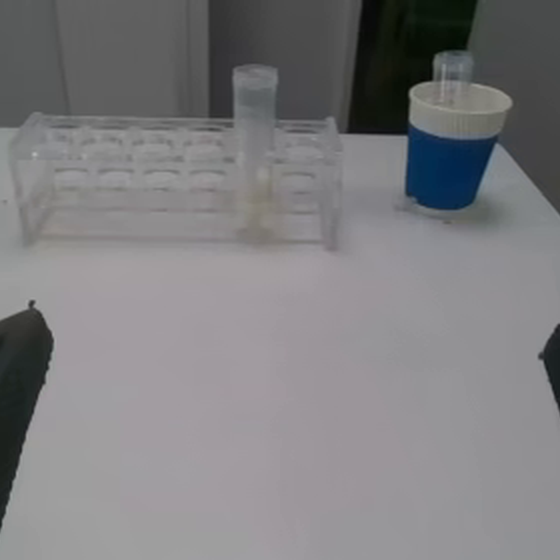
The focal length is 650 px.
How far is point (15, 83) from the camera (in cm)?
135.5
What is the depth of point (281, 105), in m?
1.268
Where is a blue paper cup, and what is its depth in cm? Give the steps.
Position in the image: (455, 131)
Edges: (455, 209), (461, 90)
Apparent size = √((461 − 455)² + (209 − 90)²) = 119 px
Actual size ≈ 9.4 cm
Distance from the camera = focal length × actual size / apparent size = 650 × 9.4 / 119 = 51.3 cm
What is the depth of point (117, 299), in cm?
43.7
